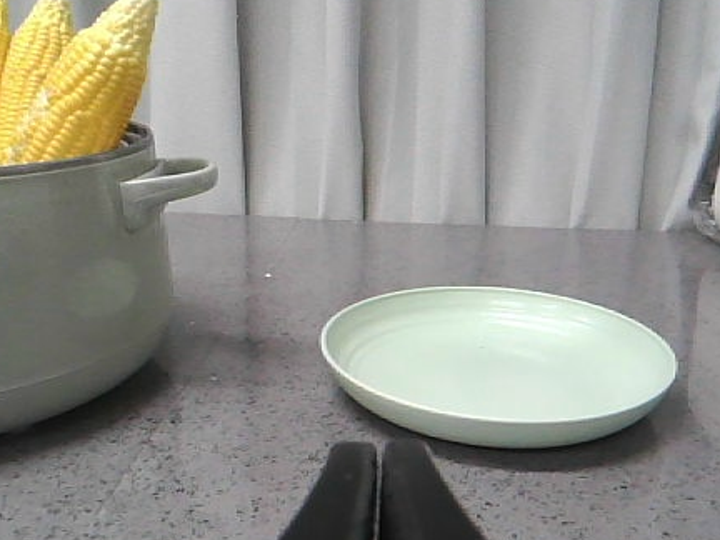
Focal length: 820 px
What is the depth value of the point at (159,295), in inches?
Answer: 17.7 inches
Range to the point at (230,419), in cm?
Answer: 43.3 centimeters
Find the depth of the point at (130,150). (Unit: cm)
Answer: 42.2 centimeters
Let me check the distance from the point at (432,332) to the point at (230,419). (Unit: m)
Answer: 0.151 meters
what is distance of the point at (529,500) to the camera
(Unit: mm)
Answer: 361 millimeters
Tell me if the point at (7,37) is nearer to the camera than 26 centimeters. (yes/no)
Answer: No
